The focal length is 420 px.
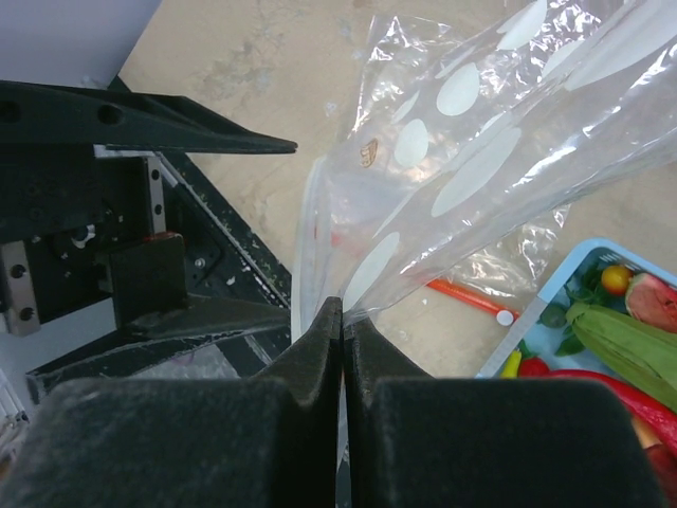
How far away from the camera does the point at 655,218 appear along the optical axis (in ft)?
1.22

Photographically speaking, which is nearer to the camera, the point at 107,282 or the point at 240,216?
the point at 107,282

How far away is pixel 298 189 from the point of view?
20.23 inches

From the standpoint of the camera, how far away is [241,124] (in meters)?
0.55

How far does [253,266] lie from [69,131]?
0.38 m

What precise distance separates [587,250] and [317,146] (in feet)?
1.04

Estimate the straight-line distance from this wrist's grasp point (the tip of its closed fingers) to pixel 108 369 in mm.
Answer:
124

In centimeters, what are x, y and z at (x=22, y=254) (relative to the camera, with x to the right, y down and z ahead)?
(-14.0, -0.2, 17.8)

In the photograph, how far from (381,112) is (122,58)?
0.48 meters

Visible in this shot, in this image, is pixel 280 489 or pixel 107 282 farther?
pixel 107 282

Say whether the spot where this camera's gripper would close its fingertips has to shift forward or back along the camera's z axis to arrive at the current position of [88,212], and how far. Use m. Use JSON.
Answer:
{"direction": "forward", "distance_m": 0.043}

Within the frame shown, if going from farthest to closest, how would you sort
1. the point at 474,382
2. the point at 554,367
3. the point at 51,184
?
the point at 554,367 > the point at 51,184 > the point at 474,382

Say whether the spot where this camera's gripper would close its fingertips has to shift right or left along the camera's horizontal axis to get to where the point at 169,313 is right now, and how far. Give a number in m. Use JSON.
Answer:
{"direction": "left", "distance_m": 0.096}

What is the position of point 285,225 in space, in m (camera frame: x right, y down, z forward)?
(-0.076, -0.042, 0.521)

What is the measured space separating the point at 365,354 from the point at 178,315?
0.16 m

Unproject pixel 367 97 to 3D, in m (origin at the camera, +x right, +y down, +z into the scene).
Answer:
(0.025, -0.186, 0.477)

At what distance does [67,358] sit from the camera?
0.610ft

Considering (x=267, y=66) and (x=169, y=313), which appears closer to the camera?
(x=169, y=313)

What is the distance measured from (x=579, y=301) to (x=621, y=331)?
0.04 meters

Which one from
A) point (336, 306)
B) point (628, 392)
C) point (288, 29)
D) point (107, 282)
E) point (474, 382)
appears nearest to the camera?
point (474, 382)

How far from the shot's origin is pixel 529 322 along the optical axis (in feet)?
1.10

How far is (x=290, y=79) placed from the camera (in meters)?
0.52

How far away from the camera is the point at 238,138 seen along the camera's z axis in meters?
0.19

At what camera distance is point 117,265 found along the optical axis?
0.21 metres

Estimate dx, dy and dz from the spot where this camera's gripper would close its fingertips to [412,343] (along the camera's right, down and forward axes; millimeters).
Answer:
(74, 76, 308)

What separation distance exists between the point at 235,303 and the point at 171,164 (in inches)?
17.10

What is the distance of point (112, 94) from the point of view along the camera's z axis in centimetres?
19.3
